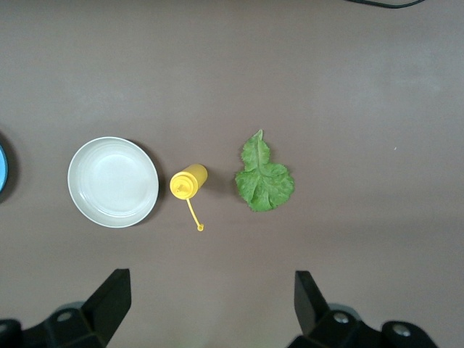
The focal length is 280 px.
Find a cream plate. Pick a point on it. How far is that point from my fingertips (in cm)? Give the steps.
Where the fingertips would meet: at (215, 277), depth ≈ 16.4 cm
Cream plate: at (113, 185), depth ≈ 61.4 cm
Ahead = object depth − fingertip depth = 61.4 − 16.4 = 45.0 cm
Right of the fingertips ≈ -25.3 cm
Down from the fingertips ≈ -3.8 cm
Total distance = √(ahead² + right² + down²) = √(45.0² + (-25.3)² + (-3.8)²) = 51.8 cm
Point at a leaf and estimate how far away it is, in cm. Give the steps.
Location: (264, 181)
Opposite edges: (242, 149), (278, 205)
Span in the image = √((278 − 242)² + (205 − 149)²) = 67 px
Physical span ≈ 14.0 cm
Depth = focal length × physical span / span in the image = 280 × 14.0 / 67 = 58.5 cm
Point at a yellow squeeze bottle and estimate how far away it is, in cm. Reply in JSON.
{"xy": [187, 181], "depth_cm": 45.5}
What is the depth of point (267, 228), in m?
0.621
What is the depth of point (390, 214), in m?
0.603
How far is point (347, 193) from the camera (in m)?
0.601
